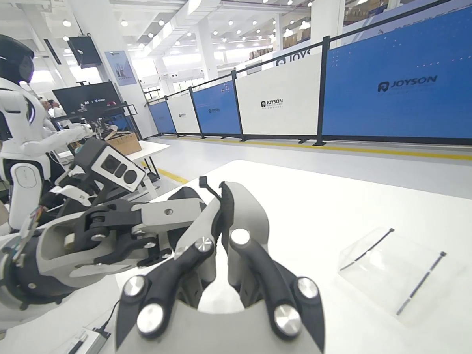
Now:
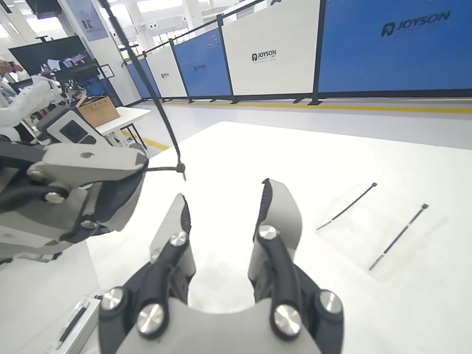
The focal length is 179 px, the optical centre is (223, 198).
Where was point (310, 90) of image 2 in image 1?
[315, 133]
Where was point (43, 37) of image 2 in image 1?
[82, 82]
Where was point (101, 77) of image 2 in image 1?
[127, 114]
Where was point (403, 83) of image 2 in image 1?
[403, 130]
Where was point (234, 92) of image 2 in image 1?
[244, 132]
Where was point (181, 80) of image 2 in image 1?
[196, 119]
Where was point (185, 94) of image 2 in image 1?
[198, 131]
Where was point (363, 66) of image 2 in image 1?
[363, 115]
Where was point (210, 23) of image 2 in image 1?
[225, 76]
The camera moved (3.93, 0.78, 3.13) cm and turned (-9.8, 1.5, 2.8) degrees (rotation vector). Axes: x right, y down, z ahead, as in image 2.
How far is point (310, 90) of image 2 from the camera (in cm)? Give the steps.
Match in image 1: (315, 133)
Lens distortion: small
With the camera's turn undone = (315, 133) rotated by (9.8, -1.5, -2.8) degrees = (312, 92)
Shift in x = 312 - 310 = 2 px, too small to triangulate
Estimated depth: about 218.2 cm
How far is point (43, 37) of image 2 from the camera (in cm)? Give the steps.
Match in image 1: (82, 82)
Lens distortion: too large to triangulate
Estimated depth: about 334.6 cm
